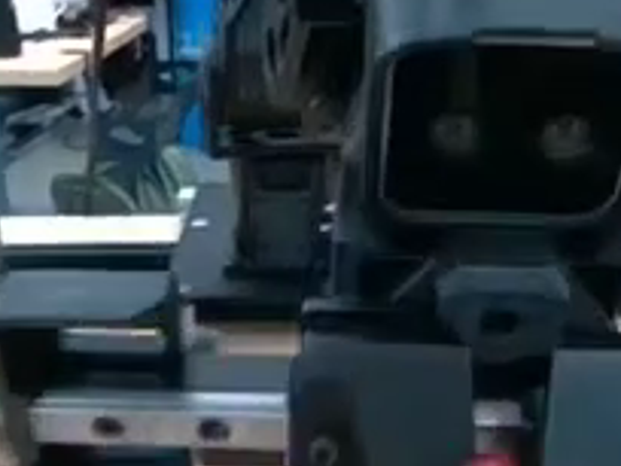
Input: Camera-wise, point (x=254, y=193) or point (x=515, y=269), which is closer?
Output: point (x=515, y=269)
Input: Do you think point (x=159, y=251) or point (x=461, y=62) is closer to the camera?
Output: point (x=461, y=62)
Input: Which of point (x=199, y=321) and point (x=525, y=126) is the camera farther from?
Output: point (x=199, y=321)
Input: Tell me how far it is between point (x=515, y=269) and point (x=525, y=126).
Output: about 1.2 inches
Input: Looking at this photo, what's the depth of point (x=235, y=10)?
Output: about 18.4 inches
Input: how far between point (x=235, y=10) and point (x=159, y=251)
Output: about 6.6 inches
